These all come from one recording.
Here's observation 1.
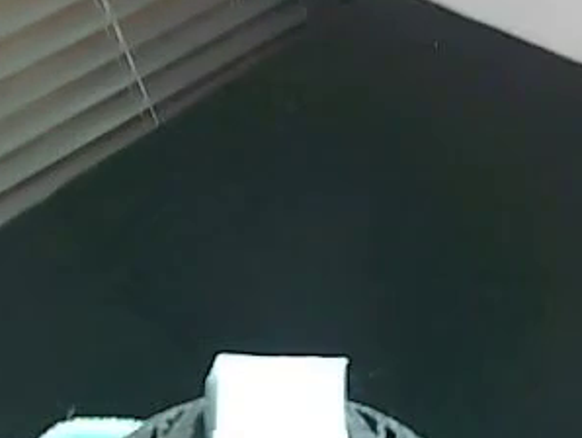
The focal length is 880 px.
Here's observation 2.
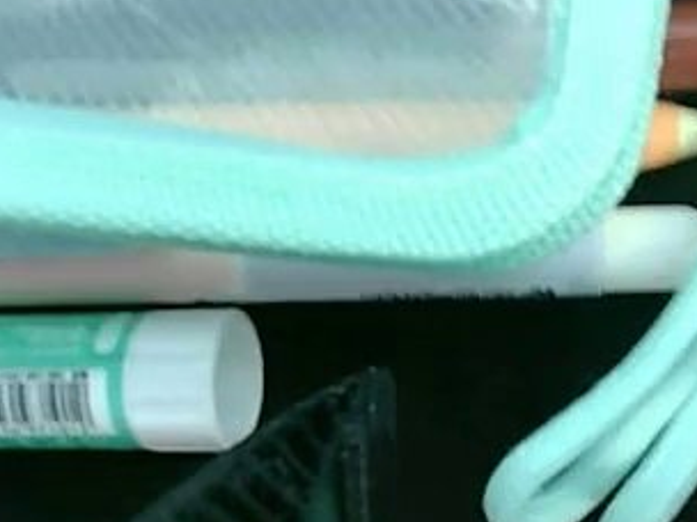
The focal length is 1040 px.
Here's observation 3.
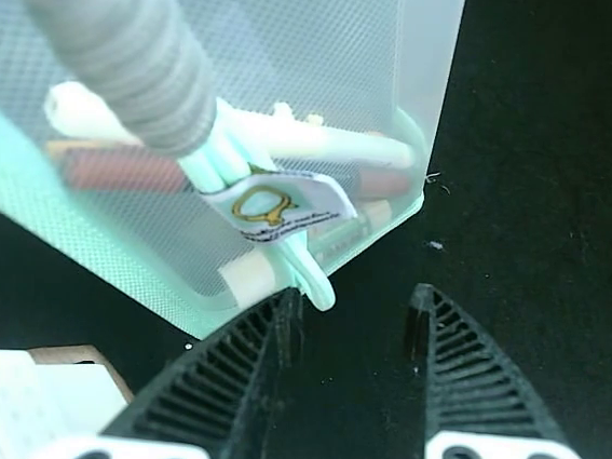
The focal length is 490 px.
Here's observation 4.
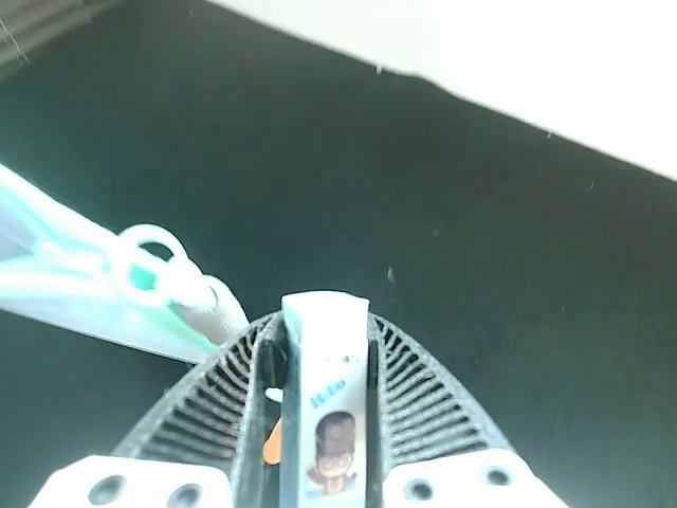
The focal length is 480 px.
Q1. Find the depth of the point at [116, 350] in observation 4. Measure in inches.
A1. 14.5

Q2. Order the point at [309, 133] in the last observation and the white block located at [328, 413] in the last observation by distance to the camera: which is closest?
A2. white block located at [328, 413] in the last observation

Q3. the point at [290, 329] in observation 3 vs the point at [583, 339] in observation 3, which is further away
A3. point at [583, 339] in observation 3

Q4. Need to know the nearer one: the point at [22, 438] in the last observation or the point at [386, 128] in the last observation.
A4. point at [22, 438] in the last observation

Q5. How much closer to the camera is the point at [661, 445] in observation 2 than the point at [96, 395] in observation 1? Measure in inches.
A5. 14.1

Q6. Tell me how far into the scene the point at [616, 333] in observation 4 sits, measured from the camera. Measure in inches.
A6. 13.2

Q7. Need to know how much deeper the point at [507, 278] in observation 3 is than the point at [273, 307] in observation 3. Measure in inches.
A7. 4.6

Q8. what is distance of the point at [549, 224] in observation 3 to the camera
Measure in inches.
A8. 9.7

